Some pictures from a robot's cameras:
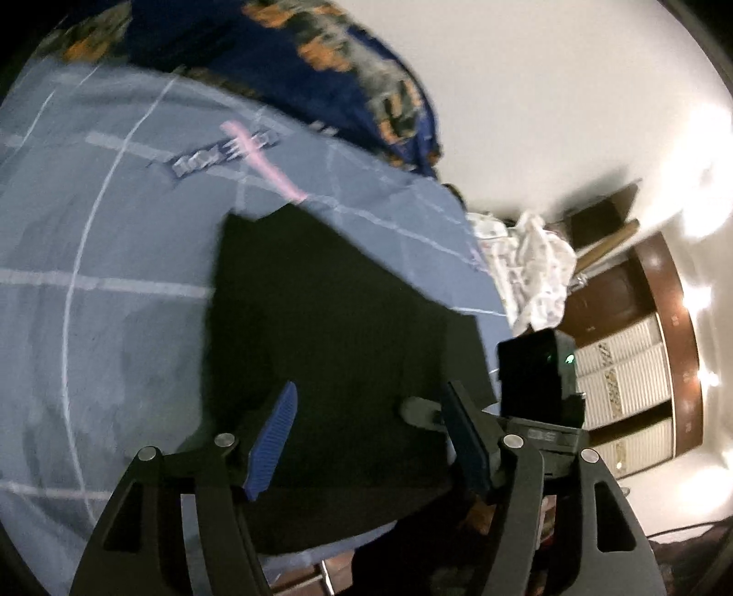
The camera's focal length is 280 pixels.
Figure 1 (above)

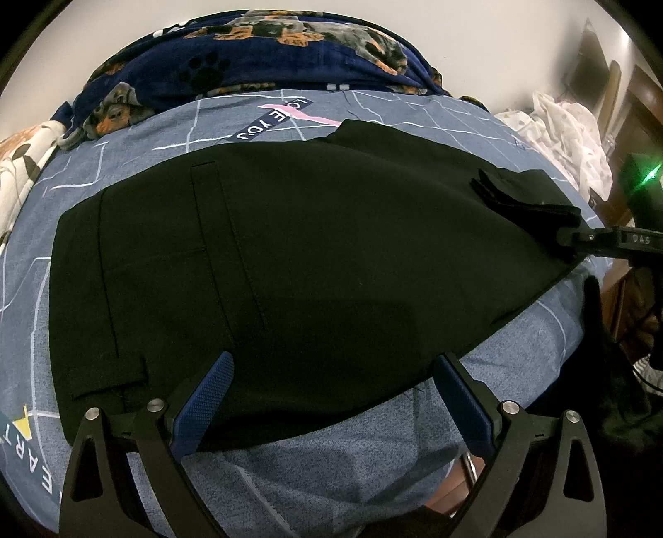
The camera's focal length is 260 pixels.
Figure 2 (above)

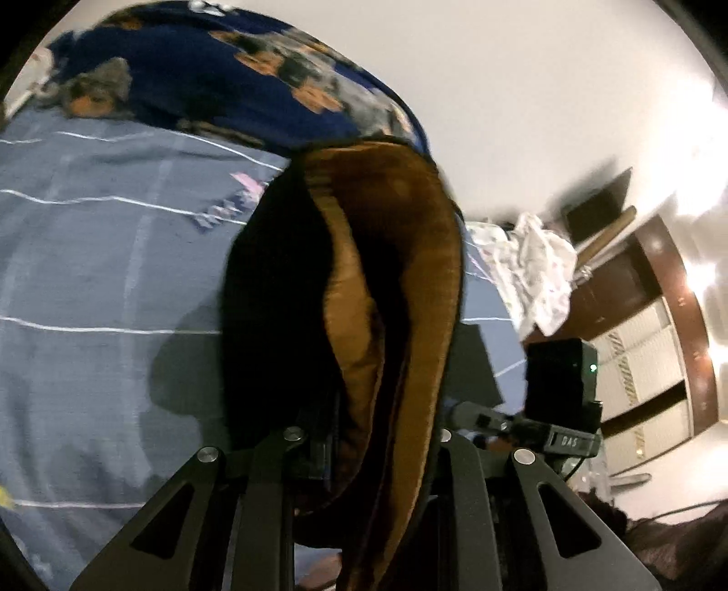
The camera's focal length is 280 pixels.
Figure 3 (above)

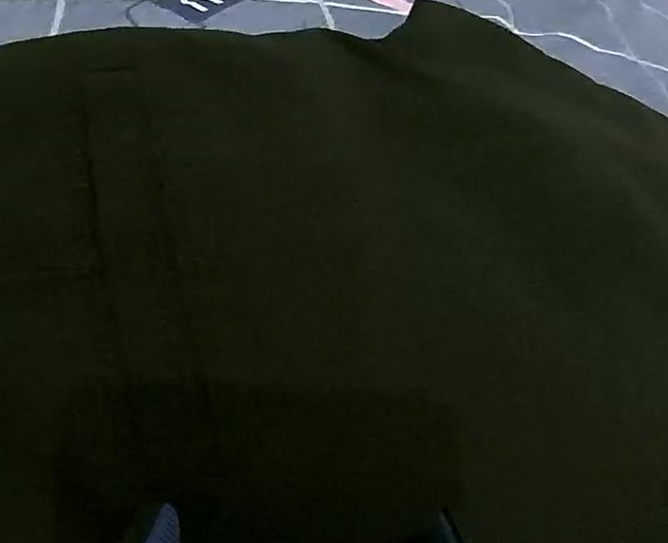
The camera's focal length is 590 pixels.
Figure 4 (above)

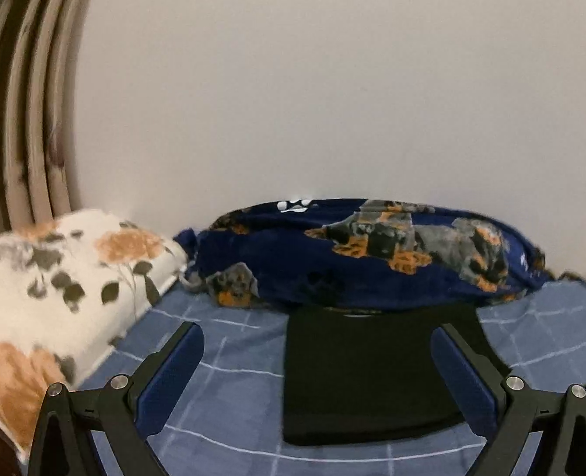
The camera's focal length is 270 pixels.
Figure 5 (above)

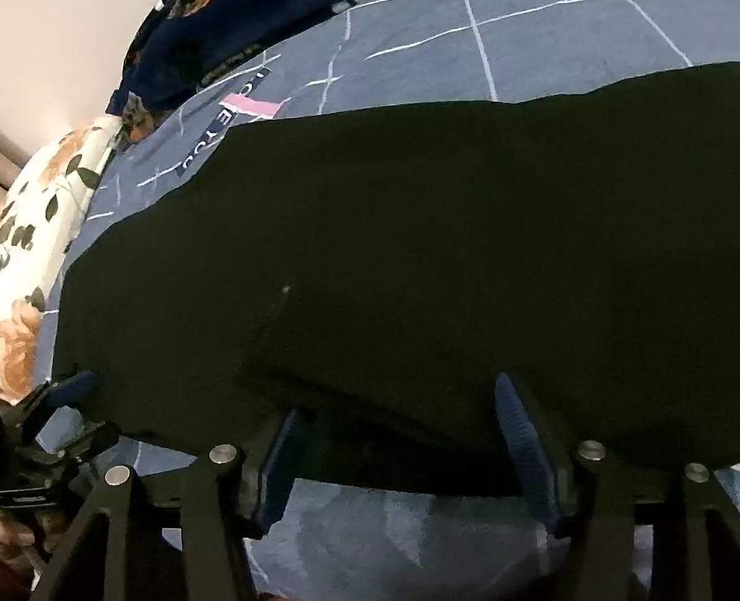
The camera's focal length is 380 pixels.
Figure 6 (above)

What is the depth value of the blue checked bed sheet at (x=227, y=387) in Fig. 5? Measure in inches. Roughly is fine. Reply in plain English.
Estimated at 12 inches.

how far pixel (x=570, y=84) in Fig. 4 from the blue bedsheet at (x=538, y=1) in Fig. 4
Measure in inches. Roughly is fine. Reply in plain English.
Somewhere around 6 inches.

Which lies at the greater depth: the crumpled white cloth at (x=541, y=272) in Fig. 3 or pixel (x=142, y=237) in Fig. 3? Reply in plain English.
The crumpled white cloth at (x=541, y=272) in Fig. 3 is further.

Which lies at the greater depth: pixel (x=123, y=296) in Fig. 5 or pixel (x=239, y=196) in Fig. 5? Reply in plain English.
It would be pixel (x=239, y=196) in Fig. 5.

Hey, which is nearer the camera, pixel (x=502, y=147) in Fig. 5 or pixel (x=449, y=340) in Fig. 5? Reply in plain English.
Should be pixel (x=449, y=340) in Fig. 5.

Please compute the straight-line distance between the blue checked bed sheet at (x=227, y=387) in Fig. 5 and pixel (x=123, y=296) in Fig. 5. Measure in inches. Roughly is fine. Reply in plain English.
They're about 10 inches apart.

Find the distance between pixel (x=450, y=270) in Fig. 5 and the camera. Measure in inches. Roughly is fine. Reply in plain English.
That's 16 inches.

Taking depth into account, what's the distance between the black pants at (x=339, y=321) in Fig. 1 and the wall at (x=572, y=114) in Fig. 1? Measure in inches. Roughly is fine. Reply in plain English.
I'd say 38 inches.

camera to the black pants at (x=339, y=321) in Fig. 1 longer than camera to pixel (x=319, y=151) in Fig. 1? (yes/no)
No

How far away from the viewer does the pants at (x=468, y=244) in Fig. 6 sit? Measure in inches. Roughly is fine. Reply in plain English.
Roughly 5 inches.

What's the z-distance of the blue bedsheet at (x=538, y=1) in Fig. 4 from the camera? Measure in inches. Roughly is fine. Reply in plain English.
Close to 14 inches.

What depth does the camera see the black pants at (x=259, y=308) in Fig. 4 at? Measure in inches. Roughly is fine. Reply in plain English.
Close to 5 inches.

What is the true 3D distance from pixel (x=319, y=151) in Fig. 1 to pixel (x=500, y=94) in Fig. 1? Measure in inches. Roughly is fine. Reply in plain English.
approx 22 inches

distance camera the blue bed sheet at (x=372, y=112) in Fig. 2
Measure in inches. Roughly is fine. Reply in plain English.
12 inches from the camera.

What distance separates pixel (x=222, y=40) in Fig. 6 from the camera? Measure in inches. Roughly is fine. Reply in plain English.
I'd estimate 14 inches.

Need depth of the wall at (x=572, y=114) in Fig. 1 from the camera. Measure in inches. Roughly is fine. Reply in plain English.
It's roughly 21 inches from the lens.

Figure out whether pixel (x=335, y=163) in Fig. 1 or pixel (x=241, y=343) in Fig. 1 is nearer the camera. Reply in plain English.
Pixel (x=241, y=343) in Fig. 1.

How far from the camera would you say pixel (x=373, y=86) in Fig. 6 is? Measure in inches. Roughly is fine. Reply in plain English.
9 inches or so.

